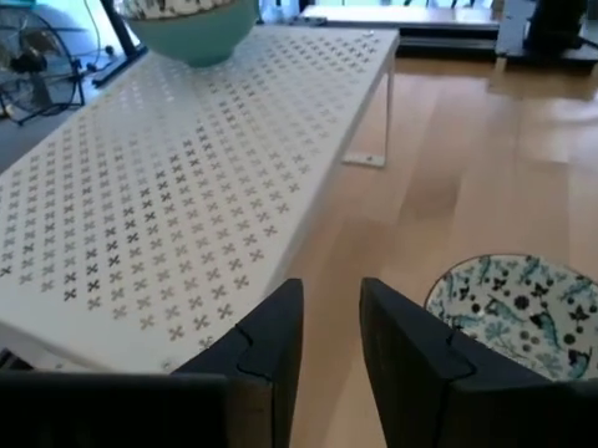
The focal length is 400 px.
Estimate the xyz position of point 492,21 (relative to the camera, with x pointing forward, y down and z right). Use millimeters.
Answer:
(619, -310, 296)

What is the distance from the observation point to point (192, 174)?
0.824ft

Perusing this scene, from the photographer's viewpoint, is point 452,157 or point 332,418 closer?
point 332,418

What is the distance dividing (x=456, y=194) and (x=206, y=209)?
0.886ft

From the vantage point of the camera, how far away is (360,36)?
1.116ft

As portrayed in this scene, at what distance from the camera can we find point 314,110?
0.28m

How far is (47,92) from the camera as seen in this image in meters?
2.42

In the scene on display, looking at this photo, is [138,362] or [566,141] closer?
[138,362]

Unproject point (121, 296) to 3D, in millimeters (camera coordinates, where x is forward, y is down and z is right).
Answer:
(195, 36, -87)

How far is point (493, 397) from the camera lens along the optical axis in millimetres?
48

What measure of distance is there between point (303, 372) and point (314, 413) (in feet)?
0.10

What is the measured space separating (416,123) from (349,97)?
0.778ft

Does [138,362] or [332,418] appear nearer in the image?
[138,362]

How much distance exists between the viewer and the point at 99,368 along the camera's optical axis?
0.17 m

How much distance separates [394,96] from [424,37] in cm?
16.6

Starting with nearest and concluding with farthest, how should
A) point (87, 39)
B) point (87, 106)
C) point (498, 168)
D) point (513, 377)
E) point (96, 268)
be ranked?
point (513, 377), point (96, 268), point (87, 106), point (498, 168), point (87, 39)

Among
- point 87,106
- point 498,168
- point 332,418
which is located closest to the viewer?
point 332,418

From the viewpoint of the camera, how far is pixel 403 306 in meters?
0.09

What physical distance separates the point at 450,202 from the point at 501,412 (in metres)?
0.37

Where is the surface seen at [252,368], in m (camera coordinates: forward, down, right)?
(0.061, 0.022, -0.007)

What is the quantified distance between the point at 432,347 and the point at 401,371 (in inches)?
0.63

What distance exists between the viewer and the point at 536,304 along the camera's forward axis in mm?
276

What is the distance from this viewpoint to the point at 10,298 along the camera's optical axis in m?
0.20
